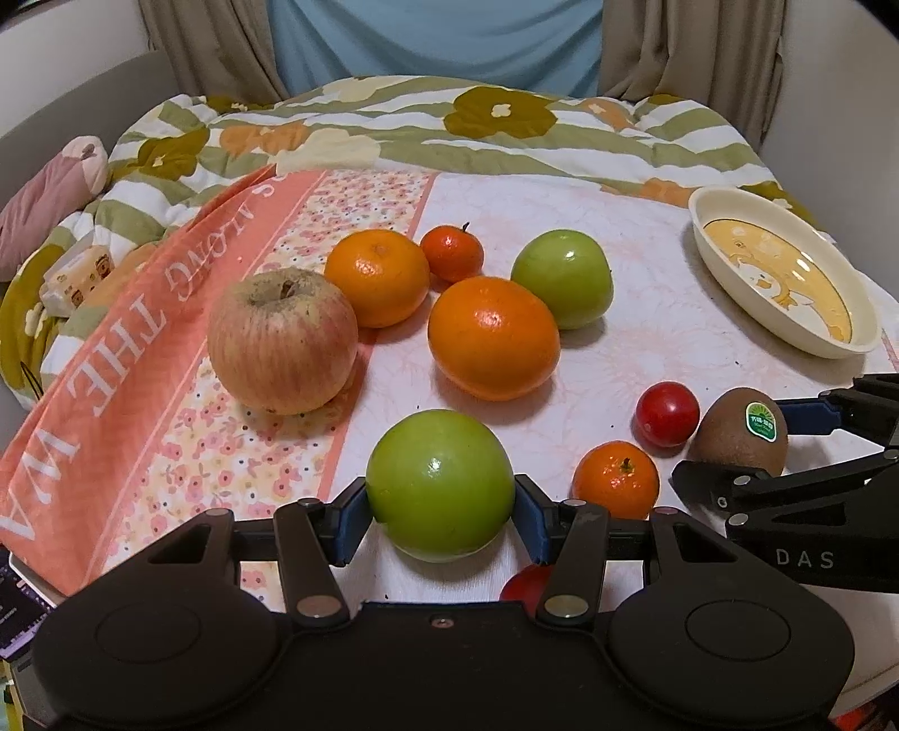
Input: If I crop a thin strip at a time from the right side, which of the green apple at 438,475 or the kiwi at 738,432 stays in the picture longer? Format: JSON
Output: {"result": "the green apple"}
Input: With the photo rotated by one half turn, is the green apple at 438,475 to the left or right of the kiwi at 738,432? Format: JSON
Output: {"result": "right"}
